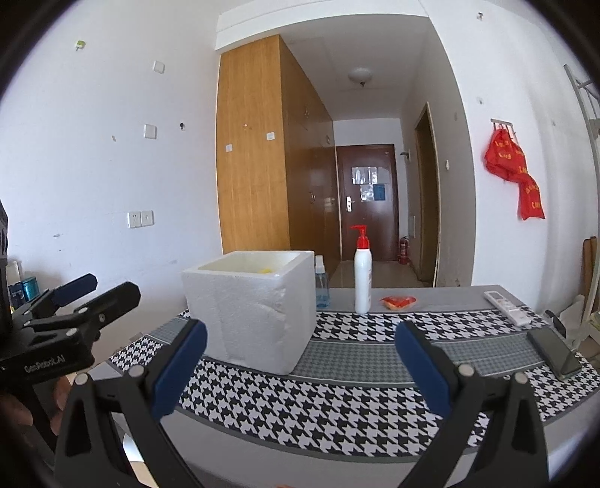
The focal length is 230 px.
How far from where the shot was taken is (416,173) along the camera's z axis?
270.5cm

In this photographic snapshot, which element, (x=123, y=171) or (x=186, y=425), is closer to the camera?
(x=186, y=425)

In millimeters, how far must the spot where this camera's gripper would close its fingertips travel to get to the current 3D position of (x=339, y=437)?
185

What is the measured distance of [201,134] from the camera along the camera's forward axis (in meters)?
1.436

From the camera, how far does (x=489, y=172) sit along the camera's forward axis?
100.2cm

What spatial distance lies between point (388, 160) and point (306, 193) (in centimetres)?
232.1

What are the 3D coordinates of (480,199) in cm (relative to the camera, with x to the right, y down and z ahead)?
(111.4, -34.7, 106.6)

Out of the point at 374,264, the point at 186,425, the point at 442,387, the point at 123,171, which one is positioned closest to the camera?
the point at 442,387

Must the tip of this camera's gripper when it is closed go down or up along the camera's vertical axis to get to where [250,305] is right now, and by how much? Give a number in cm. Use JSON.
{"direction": "down", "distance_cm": 3.0}

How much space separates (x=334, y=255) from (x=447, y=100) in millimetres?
2627

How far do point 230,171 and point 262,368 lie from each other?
161.7cm

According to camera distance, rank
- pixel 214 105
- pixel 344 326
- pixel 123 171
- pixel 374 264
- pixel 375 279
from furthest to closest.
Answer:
pixel 374 264, pixel 375 279, pixel 214 105, pixel 123 171, pixel 344 326

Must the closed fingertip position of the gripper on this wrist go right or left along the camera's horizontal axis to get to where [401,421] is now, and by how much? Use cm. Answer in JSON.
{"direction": "right", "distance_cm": 11.9}

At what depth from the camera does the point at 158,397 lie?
0.057 meters

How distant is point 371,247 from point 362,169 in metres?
1.359

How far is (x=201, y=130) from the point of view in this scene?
1.436 meters

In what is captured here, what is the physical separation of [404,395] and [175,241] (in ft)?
4.724

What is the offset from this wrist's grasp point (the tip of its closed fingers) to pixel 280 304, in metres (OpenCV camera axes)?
(-0.026, 0.026, 0.161)

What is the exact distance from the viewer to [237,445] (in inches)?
7.31

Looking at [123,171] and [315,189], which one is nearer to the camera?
[123,171]

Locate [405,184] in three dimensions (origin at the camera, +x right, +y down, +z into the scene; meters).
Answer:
(1.782, -1.209, 3.471)

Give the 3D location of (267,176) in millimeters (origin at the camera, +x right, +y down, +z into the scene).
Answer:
(-235, -565, 1560)

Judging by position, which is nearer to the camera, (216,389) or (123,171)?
(216,389)

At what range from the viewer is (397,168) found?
3.455m

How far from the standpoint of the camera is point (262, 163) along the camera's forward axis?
1.549 meters

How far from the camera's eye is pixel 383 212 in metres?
3.694

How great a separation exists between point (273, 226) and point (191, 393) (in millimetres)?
1424
